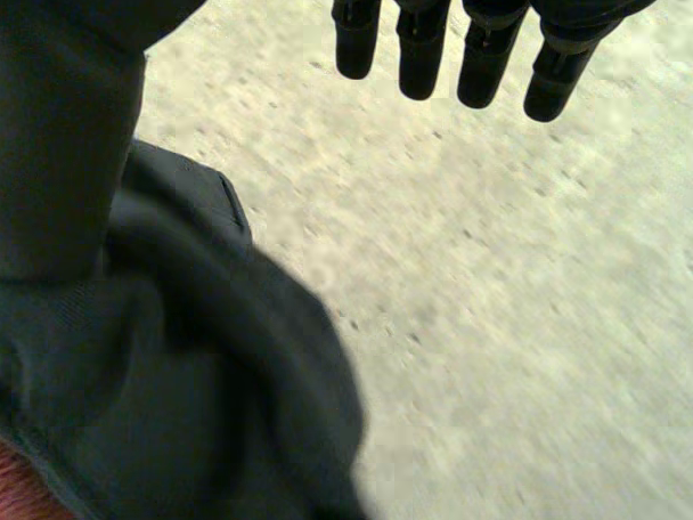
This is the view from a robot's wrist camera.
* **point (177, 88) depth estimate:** 0.573 m
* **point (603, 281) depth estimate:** 0.560 m
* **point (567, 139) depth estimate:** 0.577 m
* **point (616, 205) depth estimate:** 0.569 m
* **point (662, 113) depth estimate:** 0.582 m
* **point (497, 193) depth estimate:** 0.568 m
